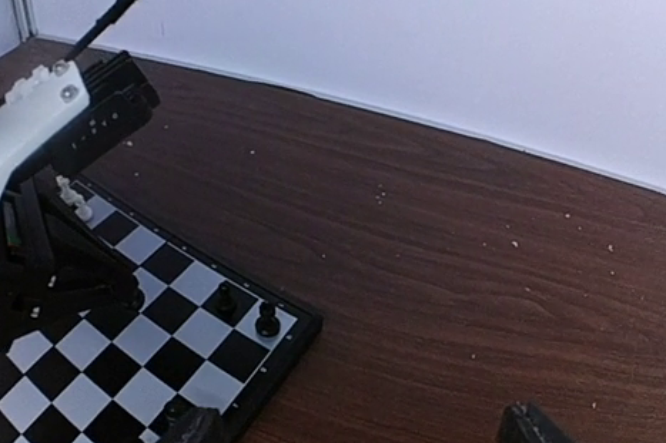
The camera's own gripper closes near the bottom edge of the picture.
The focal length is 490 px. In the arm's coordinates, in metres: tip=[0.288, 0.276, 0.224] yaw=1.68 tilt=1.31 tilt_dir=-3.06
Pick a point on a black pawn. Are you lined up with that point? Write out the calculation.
Black pawn: pixel (267, 322)
Where the gripper would land if lowered vertically: below the picture
Offset right in the picture ~ -0.047 m
Offset up in the picture ~ 0.150 m
Picture right, in the arm's axes = (cos(yaw), sin(yaw)) = (cos(1.68), sin(1.68)) = (-0.109, 0.994)
Picture up, in the arm's axes = (-sin(yaw), cos(yaw)) = (-0.994, -0.109)
Move = offset right * picture right + offset up * picture up = -0.047 * (-0.109, 0.994) + 0.150 * (-0.994, -0.109) = (-0.144, -0.063) m
Target = tip + move = (0.288, 0.276) + (-0.144, -0.063) = (0.144, 0.213) m
Length of the move = sqrt((-0.144)**2 + (-0.063)**2) = 0.157 m
Lined up (within 0.02 m)? 0.157 >= 0.02, so no
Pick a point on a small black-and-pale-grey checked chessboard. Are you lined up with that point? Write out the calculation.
Small black-and-pale-grey checked chessboard: pixel (20, 442)
Where the gripper would land if lowered vertically: below the picture
Offset right in the picture ~ -0.201 m
Offset up in the picture ~ 0.031 m
Picture right, in the arm's axes = (cos(yaw), sin(yaw)) = (cos(1.68), sin(1.68)) = (-0.109, 0.994)
Picture up, in the arm's axes = (-sin(yaw), cos(yaw)) = (-0.994, -0.109)
Move = offset right * picture right + offset up * picture up = -0.201 * (-0.109, 0.994) + 0.031 * (-0.994, -0.109) = (-0.009, -0.203) m
Target = tip + move = (0.288, 0.276) + (-0.009, -0.203) = (0.279, 0.073) m
Length of the move = sqrt((-0.009)**2 + (-0.203)**2) = 0.203 m
Lined up (within 0.02 m)? 0.203 >= 0.02, so no
